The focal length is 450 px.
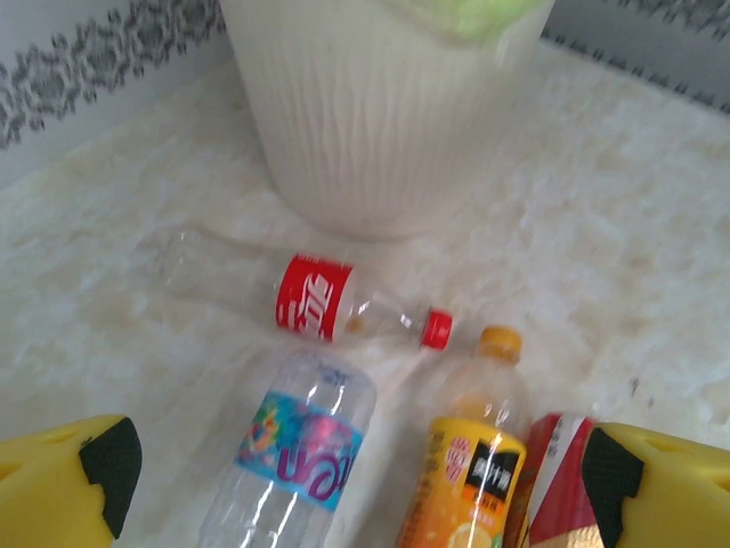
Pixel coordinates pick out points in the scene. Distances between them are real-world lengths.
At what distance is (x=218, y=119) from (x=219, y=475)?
38.2 centimetres

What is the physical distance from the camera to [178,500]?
30.2cm

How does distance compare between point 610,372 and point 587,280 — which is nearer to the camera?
point 610,372

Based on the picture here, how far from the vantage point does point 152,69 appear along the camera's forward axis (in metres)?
0.508

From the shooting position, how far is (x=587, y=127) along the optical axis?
50.5cm

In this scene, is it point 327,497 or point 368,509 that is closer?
point 327,497

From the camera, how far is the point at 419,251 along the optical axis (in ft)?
1.355

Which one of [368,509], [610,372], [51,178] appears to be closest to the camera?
[368,509]

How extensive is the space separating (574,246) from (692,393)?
0.151 m

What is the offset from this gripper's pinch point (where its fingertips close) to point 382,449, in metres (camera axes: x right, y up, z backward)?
(0.017, -0.088, -0.227)

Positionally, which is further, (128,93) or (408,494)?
(128,93)

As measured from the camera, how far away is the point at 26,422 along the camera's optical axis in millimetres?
329

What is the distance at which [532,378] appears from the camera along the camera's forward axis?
348mm

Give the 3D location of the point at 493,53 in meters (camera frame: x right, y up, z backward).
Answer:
(0.082, 0.135, -0.268)

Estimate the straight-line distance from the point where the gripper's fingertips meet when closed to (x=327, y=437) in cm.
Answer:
17.7

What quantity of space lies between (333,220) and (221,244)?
107mm

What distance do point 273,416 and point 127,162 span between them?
1.147 ft

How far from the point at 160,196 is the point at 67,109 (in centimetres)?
14.0

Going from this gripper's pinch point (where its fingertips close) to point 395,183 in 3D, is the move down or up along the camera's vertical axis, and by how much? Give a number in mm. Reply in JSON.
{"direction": "up", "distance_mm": 108}

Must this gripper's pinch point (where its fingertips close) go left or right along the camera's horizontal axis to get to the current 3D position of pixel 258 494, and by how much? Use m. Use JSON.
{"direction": "left", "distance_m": 0.056}

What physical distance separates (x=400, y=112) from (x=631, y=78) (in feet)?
1.437

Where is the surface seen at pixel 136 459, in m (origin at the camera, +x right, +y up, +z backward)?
(-0.047, -0.039, -0.095)

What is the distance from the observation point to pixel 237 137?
495mm

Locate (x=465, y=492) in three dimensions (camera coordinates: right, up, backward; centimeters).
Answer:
(6.1, -12.1, -25.1)

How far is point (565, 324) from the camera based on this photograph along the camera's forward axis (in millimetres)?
373

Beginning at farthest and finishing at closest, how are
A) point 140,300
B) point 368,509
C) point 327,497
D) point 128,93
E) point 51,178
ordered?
1. point 128,93
2. point 51,178
3. point 140,300
4. point 368,509
5. point 327,497

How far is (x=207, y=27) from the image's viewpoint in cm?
53.4
